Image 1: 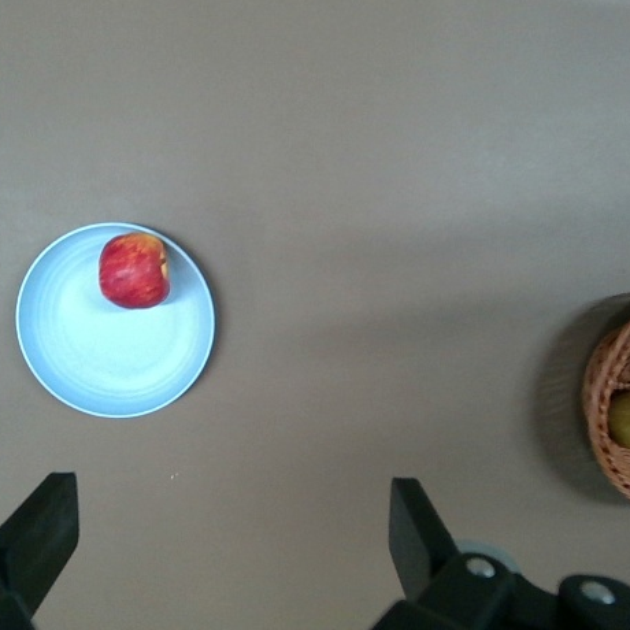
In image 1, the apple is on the left.
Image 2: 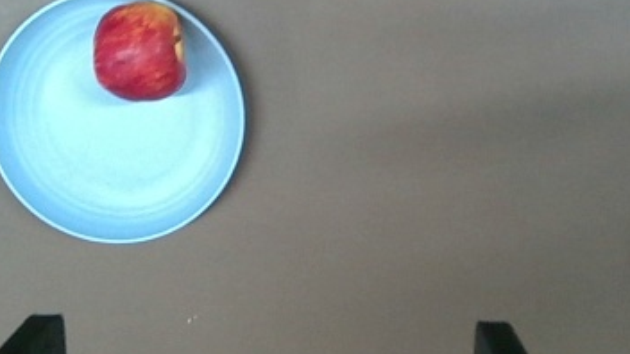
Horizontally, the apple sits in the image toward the left.
